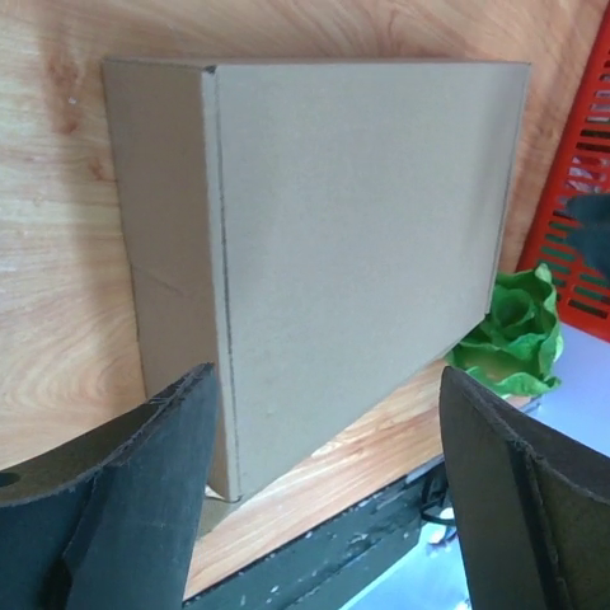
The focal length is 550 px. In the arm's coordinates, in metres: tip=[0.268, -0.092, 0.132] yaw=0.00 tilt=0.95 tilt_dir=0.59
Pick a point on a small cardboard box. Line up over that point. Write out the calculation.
Small cardboard box: pixel (313, 172)
Where the gripper would land: (89, 265)
Error right in the picture ≈ 0.068 m
Error up in the picture ≈ 0.038 m
Picture right, in the arm's axes = (cos(yaw), sin(yaw)) = (cos(0.00), sin(0.00)) = (1.000, 0.000)
Picture up, in the arm's axes = (-sin(yaw), cos(yaw)) = (0.000, 1.000)
Move = error right × picture right + error up × picture up = 0.068 × (1.000, 0.000) + 0.038 × (0.000, 1.000) = (0.068, 0.038) m
New position = tip + move = (0.268, -0.092) + (0.068, 0.038) = (0.336, -0.054) m
Length of the move = √(0.068² + 0.038²) = 0.078 m
Lined up to begin with (within 0.02 m)? 0.078 ≥ 0.02, so no
